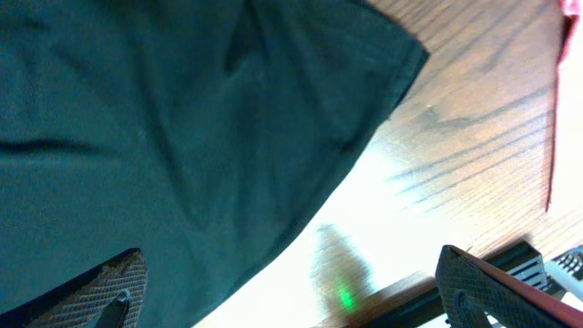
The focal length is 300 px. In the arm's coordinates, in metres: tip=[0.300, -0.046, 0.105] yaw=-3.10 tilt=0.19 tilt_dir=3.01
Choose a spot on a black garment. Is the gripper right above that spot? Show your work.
Black garment: at (195, 109)
Going straight down, the gripper lands at: (256, 137)
Gap right in the picture ~ -0.037 m
Gap up in the picture ~ 0.022 m
Picture right, in the arm's axes = (cos(yaw), sin(yaw)) = (cos(-3.10), sin(-3.10)) = (-0.999, -0.042)
Picture up, in the arm's axes = (-sin(yaw), cos(yaw)) = (0.042, -0.999)
Move = gap right * picture right + gap up * picture up = -0.037 * (-0.999, -0.042) + 0.022 * (0.042, -0.999) = (0.038, -0.020) m
Target = tip + move = (0.300, -0.046) + (0.038, -0.020) = (0.338, -0.066) m
Length of the move = sqrt(0.038**2 + (-0.020)**2) = 0.043 m
Lined up (within 0.02 m)? 0.043 >= 0.02, so no
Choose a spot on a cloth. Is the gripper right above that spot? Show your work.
Cloth: at (567, 159)
Going straight down, the gripper lands at: (256, 137)
Gap right in the picture ~ 0.269 m
Gap up in the picture ~ -0.037 m
Picture right, in the arm's axes = (cos(yaw), sin(yaw)) = (cos(-3.10), sin(-3.10)) = (-0.999, -0.042)
Picture up, in the arm's axes = (-sin(yaw), cos(yaw)) = (0.042, -0.999)
Move = gap right * picture right + gap up * picture up = 0.269 * (-0.999, -0.042) + (-0.037) * (0.042, -0.999) = (-0.270, 0.026) m
Target = tip + move = (0.300, -0.046) + (-0.270, 0.026) = (0.030, -0.020) m
Length of the move = sqrt((-0.270)**2 + 0.026**2) = 0.271 m
Lined up (within 0.02 m)? 0.271 >= 0.02, so no
